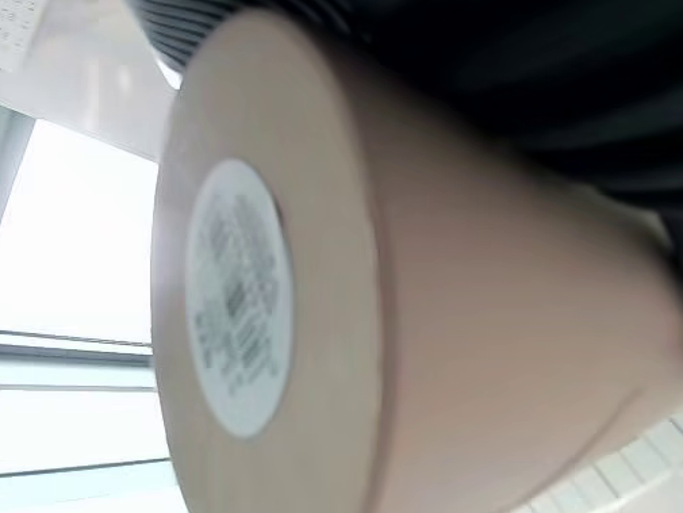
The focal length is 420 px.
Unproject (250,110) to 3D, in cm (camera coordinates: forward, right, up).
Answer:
(6.8, -1.4, 2.2)

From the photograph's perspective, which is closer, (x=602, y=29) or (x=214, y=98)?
(x=602, y=29)

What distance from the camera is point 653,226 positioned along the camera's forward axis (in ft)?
0.27

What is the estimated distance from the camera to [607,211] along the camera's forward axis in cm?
7.7

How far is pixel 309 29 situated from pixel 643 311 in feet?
0.25

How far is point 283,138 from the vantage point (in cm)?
6.2

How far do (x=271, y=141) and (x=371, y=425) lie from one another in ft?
0.14

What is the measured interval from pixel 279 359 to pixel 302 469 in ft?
0.05

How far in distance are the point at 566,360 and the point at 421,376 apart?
0.03m

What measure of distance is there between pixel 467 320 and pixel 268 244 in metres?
0.03

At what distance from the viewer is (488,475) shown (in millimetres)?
61

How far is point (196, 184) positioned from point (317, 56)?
34mm

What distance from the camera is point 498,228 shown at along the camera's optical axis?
0.06 m

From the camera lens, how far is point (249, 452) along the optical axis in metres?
0.07

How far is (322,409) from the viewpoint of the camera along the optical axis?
0.189 feet

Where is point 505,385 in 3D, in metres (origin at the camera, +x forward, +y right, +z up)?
(0.059, 0.023, -0.019)

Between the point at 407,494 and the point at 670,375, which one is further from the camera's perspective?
the point at 670,375

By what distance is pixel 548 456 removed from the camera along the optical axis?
6.7 centimetres

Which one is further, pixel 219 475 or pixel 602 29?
pixel 219 475

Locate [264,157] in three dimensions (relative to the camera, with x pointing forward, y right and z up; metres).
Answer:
(0.066, -0.012, 0.015)

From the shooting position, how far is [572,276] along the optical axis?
0.07 m
